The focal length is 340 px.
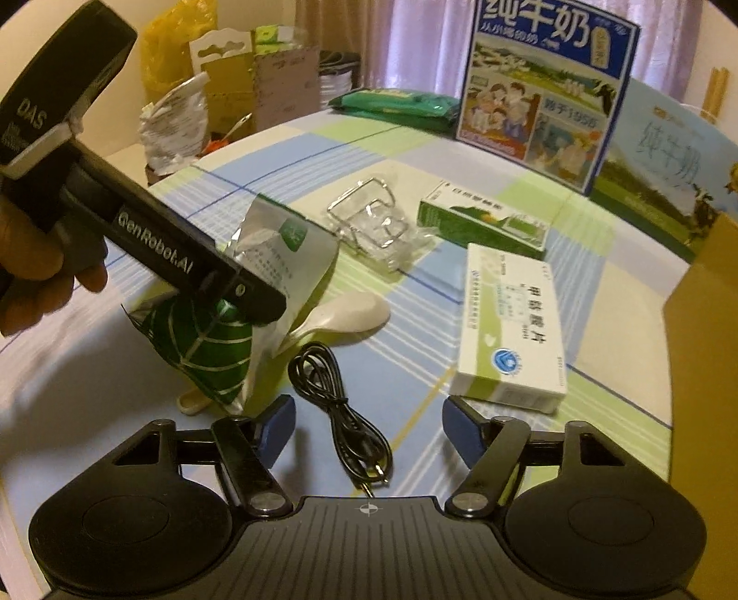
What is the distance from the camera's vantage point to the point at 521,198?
1.220ft

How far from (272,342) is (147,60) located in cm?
160.3

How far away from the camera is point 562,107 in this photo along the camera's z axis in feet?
1.133

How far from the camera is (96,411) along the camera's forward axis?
0.167 metres

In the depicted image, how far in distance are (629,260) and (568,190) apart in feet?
0.496

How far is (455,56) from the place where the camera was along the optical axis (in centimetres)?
108.0

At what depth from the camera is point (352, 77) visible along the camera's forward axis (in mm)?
1267

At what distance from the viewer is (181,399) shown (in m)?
0.178

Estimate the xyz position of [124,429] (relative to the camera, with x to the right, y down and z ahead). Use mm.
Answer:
(-145, 66, 162)

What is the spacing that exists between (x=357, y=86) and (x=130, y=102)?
107.6cm

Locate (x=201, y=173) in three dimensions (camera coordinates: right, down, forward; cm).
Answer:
(-21.0, -18.4, 37.4)

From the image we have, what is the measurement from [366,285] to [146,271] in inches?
7.48

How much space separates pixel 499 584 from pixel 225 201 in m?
0.375

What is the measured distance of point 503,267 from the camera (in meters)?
0.241

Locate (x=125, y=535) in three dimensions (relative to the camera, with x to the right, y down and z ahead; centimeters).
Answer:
(-3.9, 3.4, 3.7)

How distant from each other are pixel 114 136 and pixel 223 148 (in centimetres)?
134.4

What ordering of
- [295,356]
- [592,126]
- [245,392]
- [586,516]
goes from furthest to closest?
[592,126]
[295,356]
[245,392]
[586,516]

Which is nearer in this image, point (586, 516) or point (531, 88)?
point (586, 516)

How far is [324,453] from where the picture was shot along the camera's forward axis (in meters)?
0.171

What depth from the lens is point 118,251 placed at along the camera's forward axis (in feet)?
0.884

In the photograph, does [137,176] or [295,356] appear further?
[137,176]

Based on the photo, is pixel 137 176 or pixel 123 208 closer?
pixel 123 208

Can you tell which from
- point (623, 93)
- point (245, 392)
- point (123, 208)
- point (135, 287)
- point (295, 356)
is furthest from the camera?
point (623, 93)
